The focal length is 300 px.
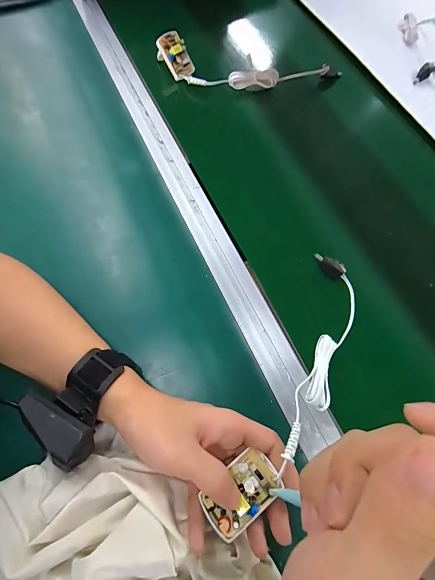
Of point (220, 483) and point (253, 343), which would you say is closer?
point (220, 483)

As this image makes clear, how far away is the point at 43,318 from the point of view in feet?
0.880

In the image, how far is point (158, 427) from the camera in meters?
0.229

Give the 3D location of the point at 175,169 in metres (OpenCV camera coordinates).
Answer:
(-0.059, -0.169, 0.424)

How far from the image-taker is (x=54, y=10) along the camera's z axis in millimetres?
562

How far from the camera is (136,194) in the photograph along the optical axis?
396 millimetres

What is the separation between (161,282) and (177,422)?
0.173 m

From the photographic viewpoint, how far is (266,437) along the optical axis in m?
0.241

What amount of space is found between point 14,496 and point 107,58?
644mm

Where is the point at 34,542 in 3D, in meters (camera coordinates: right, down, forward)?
(-0.132, 0.183, 0.219)

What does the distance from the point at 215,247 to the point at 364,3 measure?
0.807 metres

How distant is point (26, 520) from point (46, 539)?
21mm

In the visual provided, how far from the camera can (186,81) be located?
1.569 feet

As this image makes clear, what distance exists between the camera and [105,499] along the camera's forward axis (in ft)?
0.782

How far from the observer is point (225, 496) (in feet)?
0.683

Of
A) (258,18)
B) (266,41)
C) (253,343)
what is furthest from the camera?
(266,41)

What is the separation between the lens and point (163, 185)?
15.55 inches

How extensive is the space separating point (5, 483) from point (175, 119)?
0.587 m

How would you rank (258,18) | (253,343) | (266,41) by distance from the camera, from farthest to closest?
1. (266,41)
2. (258,18)
3. (253,343)

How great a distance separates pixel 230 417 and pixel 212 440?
2.1 cm

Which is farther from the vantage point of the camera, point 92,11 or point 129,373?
point 92,11

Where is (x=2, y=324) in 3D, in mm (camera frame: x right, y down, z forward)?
(-185, 30, 260)

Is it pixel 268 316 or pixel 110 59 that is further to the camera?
pixel 110 59
